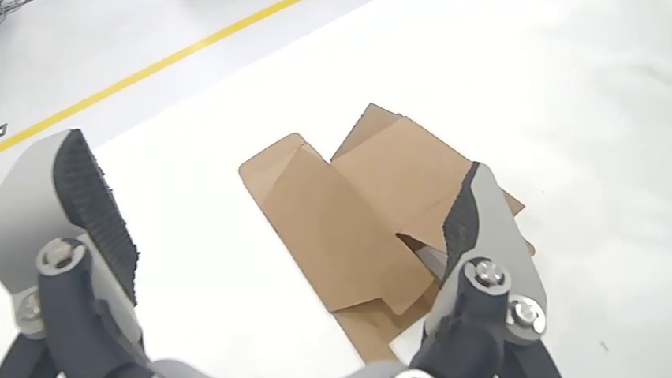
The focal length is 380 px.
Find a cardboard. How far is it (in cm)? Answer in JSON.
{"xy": [392, 178], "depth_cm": 27.8}
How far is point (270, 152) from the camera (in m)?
0.40
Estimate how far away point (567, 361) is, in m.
0.21
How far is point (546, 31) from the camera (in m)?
0.41
